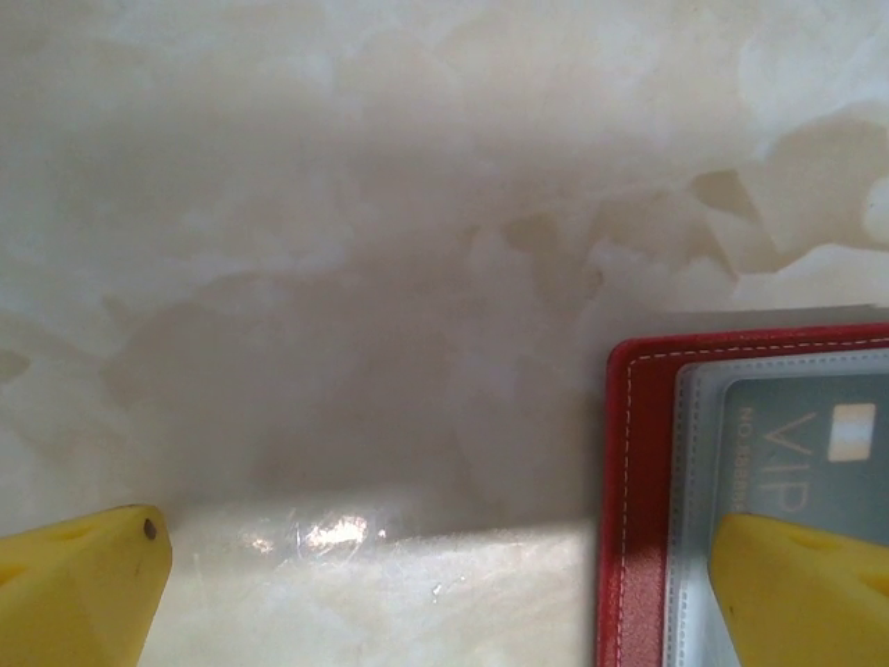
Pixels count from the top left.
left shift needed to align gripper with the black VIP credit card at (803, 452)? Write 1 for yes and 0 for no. 0
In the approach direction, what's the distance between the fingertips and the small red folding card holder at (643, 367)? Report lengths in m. 0.017
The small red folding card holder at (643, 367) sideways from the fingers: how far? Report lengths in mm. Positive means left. -37
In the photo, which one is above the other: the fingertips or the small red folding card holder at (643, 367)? the small red folding card holder at (643, 367)
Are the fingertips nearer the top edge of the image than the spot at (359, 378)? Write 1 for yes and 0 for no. 0
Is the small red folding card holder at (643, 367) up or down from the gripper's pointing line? up
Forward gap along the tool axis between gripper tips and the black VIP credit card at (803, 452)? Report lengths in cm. 1.3
